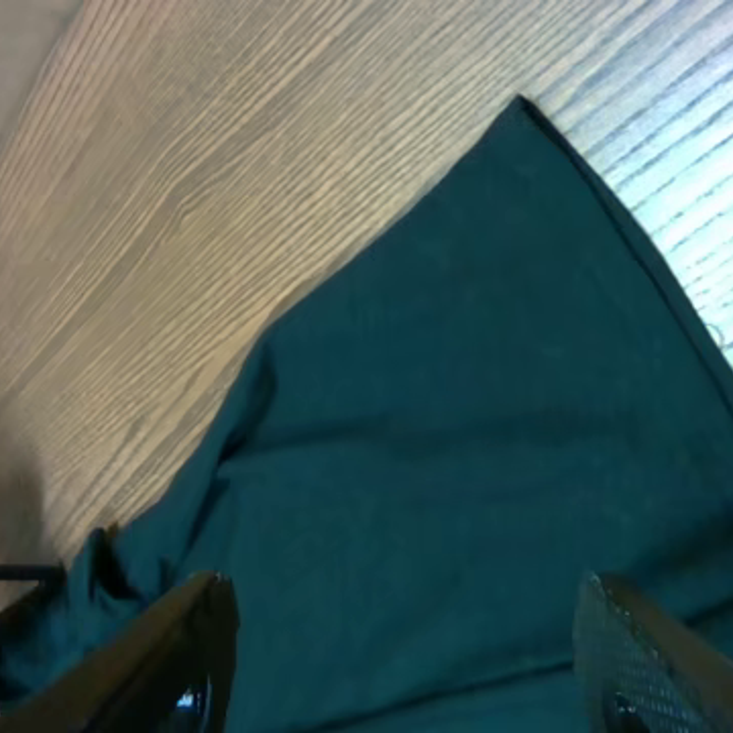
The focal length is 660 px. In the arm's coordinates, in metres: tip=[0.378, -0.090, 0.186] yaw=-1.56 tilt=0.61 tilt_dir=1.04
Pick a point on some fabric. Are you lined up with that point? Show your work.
Fabric: pixel (487, 436)
Going straight down, the gripper lands at: (660, 401)
Offset right in the image ~ -0.074 m
Offset up in the image ~ -0.024 m
Image right, in the arm's axes = (cos(yaw), sin(yaw)) = (cos(-1.56), sin(-1.56)) = (0.011, -1.000)
Image up, in the arm's axes = (-sin(yaw), cos(yaw)) = (1.000, 0.011)
Move = offset right * image right + offset up * image up = -0.074 * (0.011, -1.000) + (-0.024) * (1.000, 0.011) = (-0.025, 0.074) m
New position = tip + move = (0.378, -0.090) + (-0.025, 0.074) = (0.353, -0.016) m
Length of the move = sqrt((-0.025)**2 + 0.074**2) = 0.078 m
Lined up (within 0.02 m)? 0.078 >= 0.02, so no
